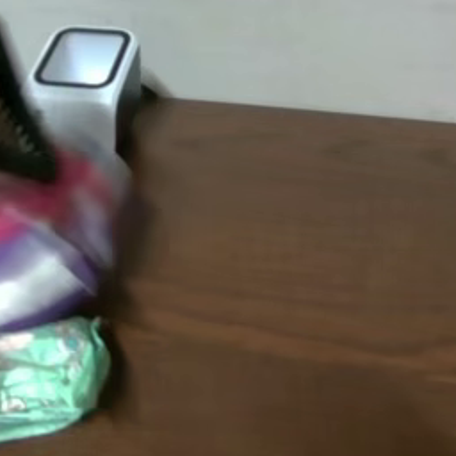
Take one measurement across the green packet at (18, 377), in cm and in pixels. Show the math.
Physical span ≈ 4.8 cm
Opposite edges: (9, 334), (31, 435)
Apparent span = sqrt((31 - 9)^2 + (435 - 334)^2) = 103 px
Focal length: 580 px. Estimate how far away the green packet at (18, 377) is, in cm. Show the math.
Depth = focal length * physical span / apparent span = 580 * 4.8 / 103 = 27.0 cm
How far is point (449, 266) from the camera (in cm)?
39.3
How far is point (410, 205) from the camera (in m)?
0.458
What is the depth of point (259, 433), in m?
0.280
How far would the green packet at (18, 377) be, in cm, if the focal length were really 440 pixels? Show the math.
Depth = focal length * physical span / apparent span = 440 * 4.8 / 103 = 20.5 cm
